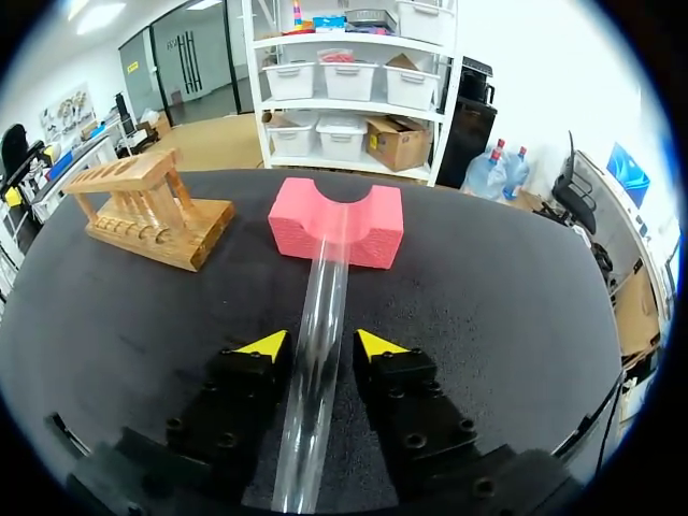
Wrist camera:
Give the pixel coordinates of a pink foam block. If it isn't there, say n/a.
(x=335, y=220)
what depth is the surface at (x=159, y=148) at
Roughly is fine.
2.30 m
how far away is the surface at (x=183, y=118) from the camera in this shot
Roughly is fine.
2.84 m
